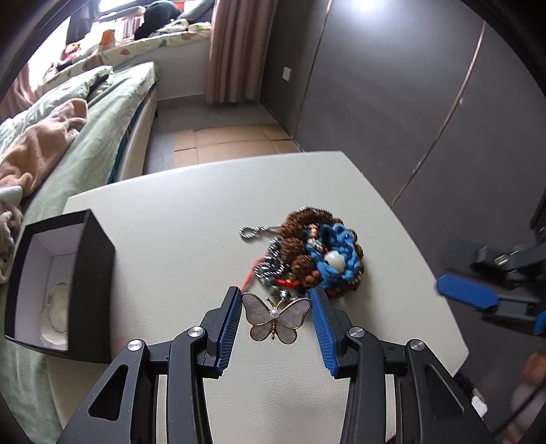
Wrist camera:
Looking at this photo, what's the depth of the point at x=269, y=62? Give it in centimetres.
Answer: 115.3
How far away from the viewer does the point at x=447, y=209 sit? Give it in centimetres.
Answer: 42.5
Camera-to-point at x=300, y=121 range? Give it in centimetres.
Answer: 102.7
